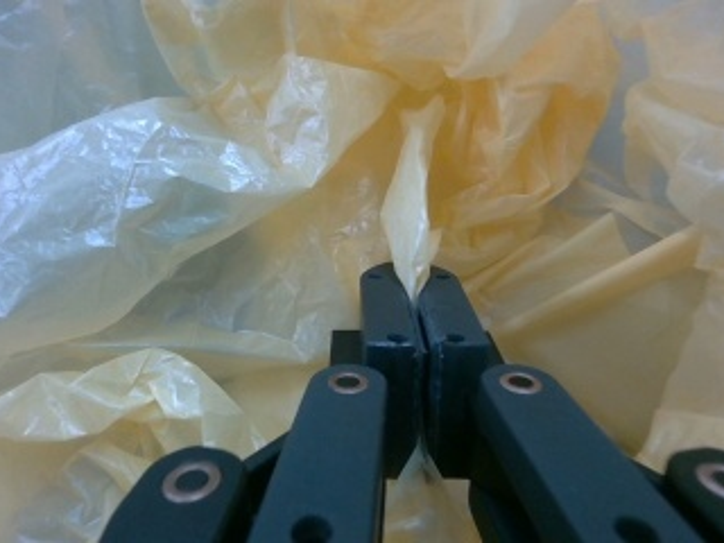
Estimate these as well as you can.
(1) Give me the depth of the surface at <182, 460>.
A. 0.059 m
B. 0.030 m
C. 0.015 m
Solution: A
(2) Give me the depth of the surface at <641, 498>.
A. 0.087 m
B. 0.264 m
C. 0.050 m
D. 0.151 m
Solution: C
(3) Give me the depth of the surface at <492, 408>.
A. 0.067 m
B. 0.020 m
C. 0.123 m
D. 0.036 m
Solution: A
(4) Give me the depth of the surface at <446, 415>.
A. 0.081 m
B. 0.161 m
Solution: A
